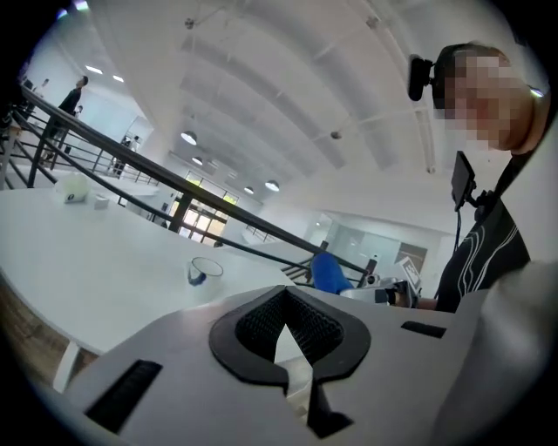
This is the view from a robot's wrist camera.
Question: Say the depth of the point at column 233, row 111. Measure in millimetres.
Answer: It's roughly 3187 millimetres from the lens.

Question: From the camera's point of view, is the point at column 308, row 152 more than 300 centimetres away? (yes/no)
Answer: Yes

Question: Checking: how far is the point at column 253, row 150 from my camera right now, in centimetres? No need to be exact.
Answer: About 477 centimetres from the camera.

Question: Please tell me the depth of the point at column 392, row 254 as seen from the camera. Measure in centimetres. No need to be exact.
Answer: The point at column 392, row 254 sits about 348 centimetres away.

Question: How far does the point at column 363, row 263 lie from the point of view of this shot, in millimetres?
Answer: Its depth is about 4131 millimetres.

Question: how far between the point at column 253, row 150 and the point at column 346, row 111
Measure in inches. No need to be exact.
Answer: Best guess: 147 inches.

